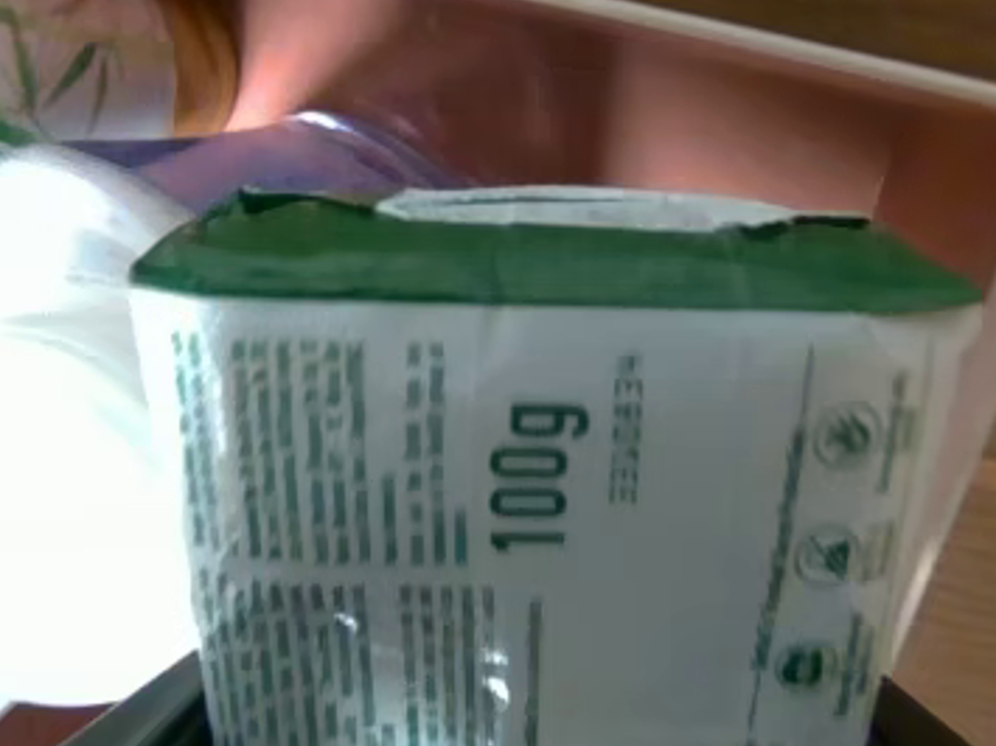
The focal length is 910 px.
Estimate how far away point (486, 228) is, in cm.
6.6
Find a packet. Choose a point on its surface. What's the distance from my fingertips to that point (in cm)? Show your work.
Where the fingertips would meet: at (523, 698), depth ≈ 9.5 cm
Packet: at (548, 410), depth ≈ 5.6 cm
Forward = object depth − fingertip depth = 5.6 − 9.5 = -3.9 cm
Right of the fingertips ≈ 0.2 cm
Down from the fingertips ≈ -3.2 cm
Distance = √(forward² + right² + down²) = √((-3.9)² + 0.2² + (-3.2)²) = 5.0 cm
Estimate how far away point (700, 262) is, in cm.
6.1
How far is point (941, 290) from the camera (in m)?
0.057
